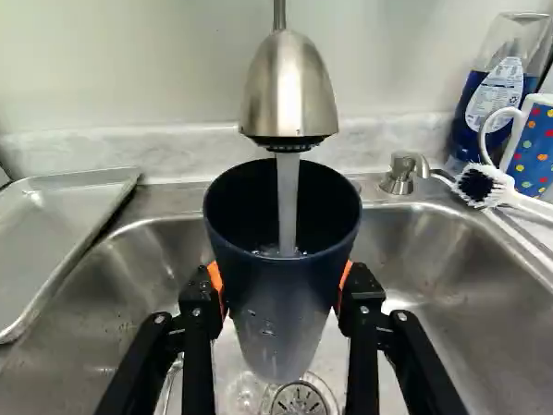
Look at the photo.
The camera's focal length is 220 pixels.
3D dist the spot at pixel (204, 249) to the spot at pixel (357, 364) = 32 cm
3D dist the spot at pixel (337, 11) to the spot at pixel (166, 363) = 46 cm
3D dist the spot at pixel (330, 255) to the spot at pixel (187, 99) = 40 cm
